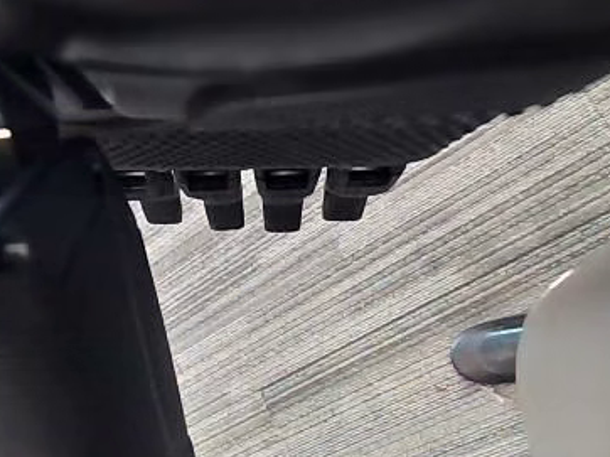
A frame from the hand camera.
Query: Which is at a greater distance from the camera, pixel x=361, y=388 or pixel x=438, y=145?
Result: pixel x=361, y=388
Query: Is pixel x=181, y=437 nearer than 20 cm to the camera or not? Return a boolean.
Result: true
Query: Any idea how far pixel x=438, y=145 is from pixel x=275, y=196?
Result: around 4.5 cm
Query: Determine the additional camera distance of pixel x=378, y=442 over pixel x=275, y=196.
Result: around 46.2 cm
